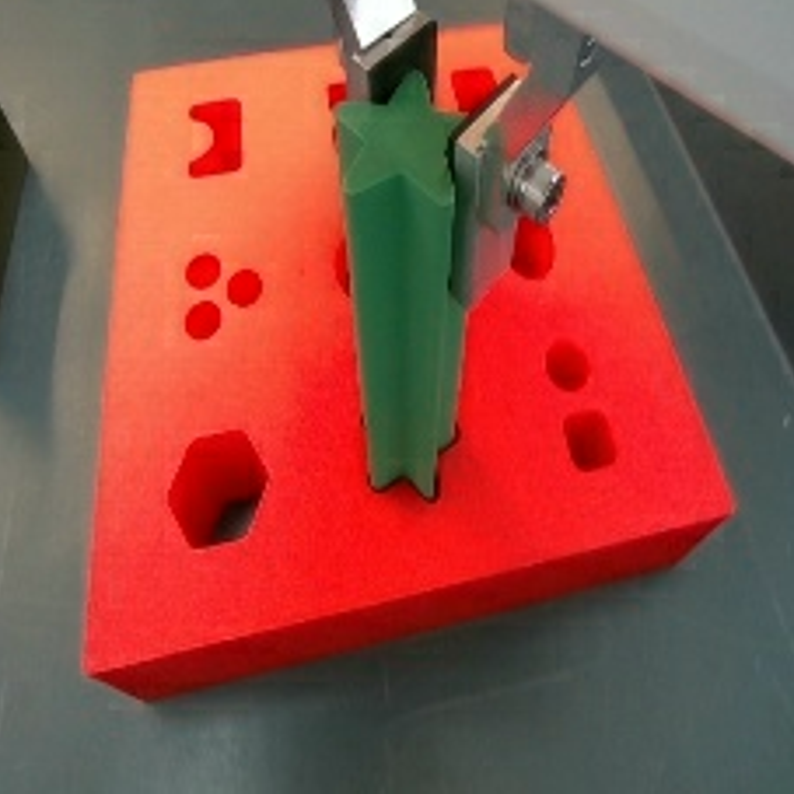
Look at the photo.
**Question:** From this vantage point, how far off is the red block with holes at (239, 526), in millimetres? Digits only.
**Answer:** 240

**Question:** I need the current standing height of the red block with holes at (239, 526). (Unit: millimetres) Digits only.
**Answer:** 49

